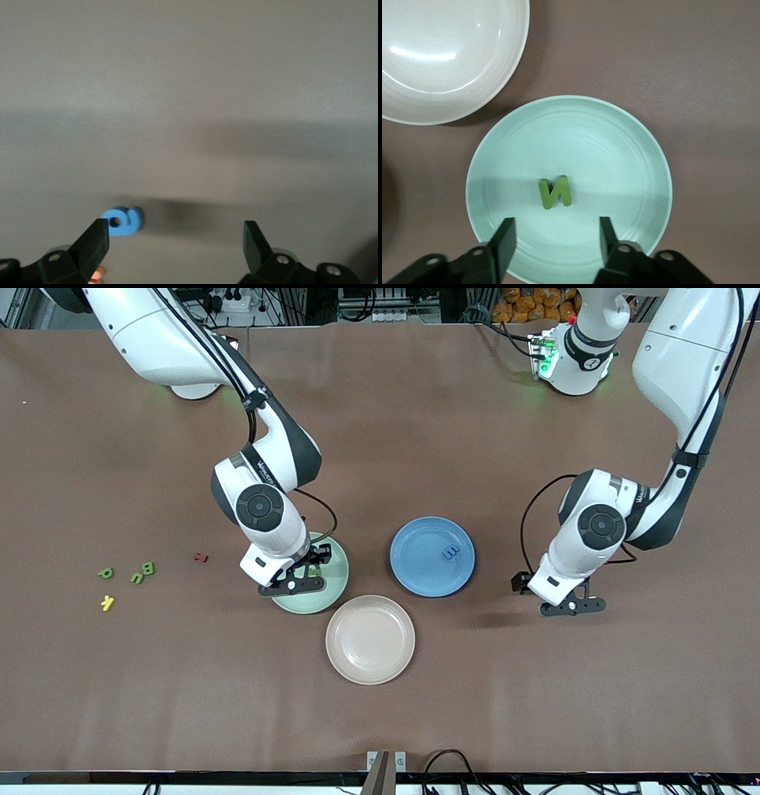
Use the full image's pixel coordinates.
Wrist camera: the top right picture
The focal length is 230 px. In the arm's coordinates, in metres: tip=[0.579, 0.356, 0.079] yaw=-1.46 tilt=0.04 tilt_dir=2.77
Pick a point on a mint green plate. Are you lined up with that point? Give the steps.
Mint green plate: pixel (630, 148)
Spot straight below the gripper: (561, 191)
Error right in the picture ≈ 0.069 m
Error up in the picture ≈ 0.043 m
Picture right, in the arm's axes = (cos(yaw), sin(yaw)) = (cos(-1.46), sin(-1.46)) = (0.111, -0.994)
Picture up, in the arm's axes = (-sin(yaw), cos(yaw)) = (0.994, 0.111)
Move = error right × picture right + error up × picture up = 0.069 × (0.111, -0.994) + 0.043 × (0.994, 0.111) = (0.050, -0.064) m
Goal = tip + move = (0.579, 0.356) + (0.050, -0.064) = (0.629, 0.292) m
Distance to move = √(0.050² + (-0.064)²) = 0.081 m
Lined up (within 0.02 m)? 0.081 ≥ 0.02, so no
